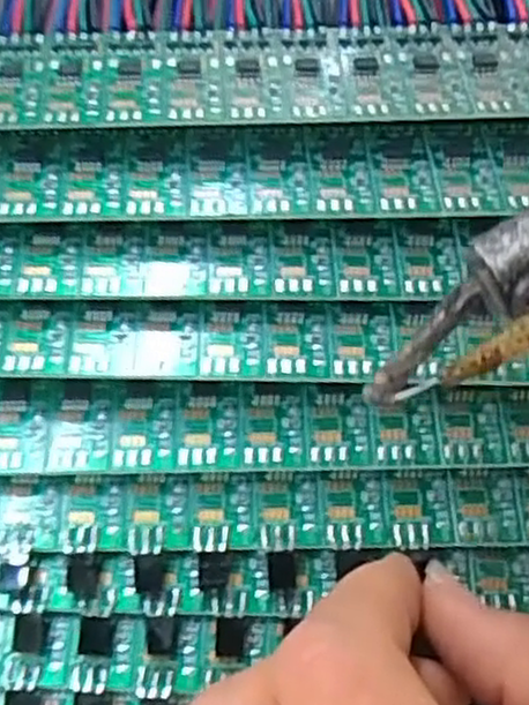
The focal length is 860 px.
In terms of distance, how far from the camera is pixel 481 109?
17.5 centimetres

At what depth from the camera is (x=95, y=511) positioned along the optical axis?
6.15 inches

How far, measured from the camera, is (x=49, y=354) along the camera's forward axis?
0.513ft

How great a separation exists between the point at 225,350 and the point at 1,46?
8.3 cm

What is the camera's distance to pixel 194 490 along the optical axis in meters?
0.16

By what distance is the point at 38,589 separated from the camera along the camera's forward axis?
153 millimetres

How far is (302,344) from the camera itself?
16.0cm

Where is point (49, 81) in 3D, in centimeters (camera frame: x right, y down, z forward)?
(-4.4, -5.4, 17.5)

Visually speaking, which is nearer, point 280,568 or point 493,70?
point 280,568

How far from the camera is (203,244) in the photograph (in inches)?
6.62

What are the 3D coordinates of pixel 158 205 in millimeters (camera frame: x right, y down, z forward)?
(-20, -28, 165)

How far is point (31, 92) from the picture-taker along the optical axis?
0.17 metres

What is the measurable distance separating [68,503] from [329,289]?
63mm

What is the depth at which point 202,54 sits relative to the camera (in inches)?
7.25

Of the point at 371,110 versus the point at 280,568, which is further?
the point at 371,110

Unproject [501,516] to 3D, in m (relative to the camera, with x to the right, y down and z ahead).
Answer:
(0.043, 0.030, 0.158)

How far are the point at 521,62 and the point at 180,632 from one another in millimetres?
133

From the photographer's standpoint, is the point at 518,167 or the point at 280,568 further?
the point at 518,167

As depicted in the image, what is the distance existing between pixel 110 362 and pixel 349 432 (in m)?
0.05

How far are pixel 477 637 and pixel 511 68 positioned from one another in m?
0.12
